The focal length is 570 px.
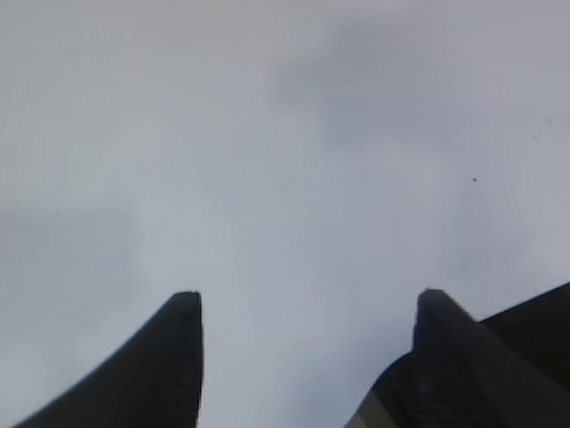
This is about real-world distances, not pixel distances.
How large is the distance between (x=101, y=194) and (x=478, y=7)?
0.227m

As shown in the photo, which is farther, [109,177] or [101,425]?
[109,177]

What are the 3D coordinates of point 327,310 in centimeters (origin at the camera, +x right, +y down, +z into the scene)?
(2.2, 5.0, 30.5)

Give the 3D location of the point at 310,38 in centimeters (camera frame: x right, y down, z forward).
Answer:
(1.4, -9.6, 30.9)

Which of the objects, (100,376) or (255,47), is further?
(255,47)

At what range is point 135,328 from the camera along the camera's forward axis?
0.991ft

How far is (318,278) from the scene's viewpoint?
305mm

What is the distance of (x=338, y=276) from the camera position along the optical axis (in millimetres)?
305

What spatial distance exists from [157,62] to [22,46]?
0.070 metres

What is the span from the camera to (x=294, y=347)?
30.4 centimetres

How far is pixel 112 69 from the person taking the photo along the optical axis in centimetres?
30.6

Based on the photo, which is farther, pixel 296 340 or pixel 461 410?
pixel 296 340

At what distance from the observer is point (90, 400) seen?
8.1cm

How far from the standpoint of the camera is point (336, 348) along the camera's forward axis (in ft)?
0.999

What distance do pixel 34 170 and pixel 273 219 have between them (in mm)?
126

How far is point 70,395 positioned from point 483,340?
64 mm

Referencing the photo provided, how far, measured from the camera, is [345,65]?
30.9cm

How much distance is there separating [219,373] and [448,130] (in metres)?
0.176

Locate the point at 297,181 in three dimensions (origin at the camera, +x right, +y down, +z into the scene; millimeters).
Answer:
(7, -18, 306)

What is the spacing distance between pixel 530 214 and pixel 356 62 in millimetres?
124

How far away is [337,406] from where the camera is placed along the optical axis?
0.304 metres
